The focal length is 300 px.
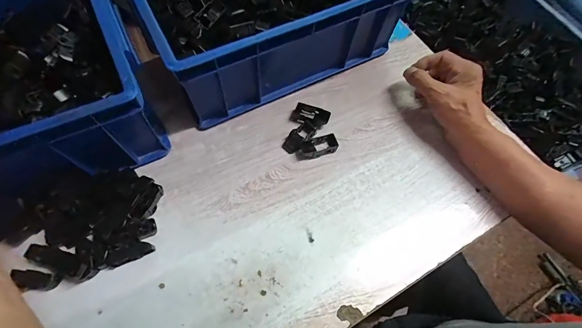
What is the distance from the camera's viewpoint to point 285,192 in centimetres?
38.8

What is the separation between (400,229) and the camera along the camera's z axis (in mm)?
371

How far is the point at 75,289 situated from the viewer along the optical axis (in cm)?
33.2

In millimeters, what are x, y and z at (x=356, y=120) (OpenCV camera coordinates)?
(95, -63, 438)

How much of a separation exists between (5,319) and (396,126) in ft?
1.46

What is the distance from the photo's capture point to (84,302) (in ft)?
1.07

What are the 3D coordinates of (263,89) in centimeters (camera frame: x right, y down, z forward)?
(-3.9, -10.6, 43.0)

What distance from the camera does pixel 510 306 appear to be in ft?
3.47

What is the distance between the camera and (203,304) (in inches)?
13.04

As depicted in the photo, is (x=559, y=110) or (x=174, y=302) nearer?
(x=174, y=302)

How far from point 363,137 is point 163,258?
30.1 centimetres

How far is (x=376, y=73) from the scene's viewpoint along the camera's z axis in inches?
18.81

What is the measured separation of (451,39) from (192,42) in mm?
530

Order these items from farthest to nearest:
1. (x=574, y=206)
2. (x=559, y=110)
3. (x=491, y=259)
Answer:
(x=491, y=259)
(x=559, y=110)
(x=574, y=206)

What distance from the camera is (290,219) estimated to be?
0.37m

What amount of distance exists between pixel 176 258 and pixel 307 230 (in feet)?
0.52

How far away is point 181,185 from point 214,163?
5.0 cm

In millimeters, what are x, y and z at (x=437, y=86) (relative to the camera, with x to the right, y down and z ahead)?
(191, -101, 391)

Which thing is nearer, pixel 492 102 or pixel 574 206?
pixel 574 206

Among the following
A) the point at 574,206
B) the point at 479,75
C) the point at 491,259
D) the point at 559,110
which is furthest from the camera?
the point at 491,259

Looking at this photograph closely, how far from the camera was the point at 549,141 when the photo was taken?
0.53 metres

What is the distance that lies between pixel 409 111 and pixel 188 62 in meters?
0.32

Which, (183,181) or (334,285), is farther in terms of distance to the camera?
(183,181)
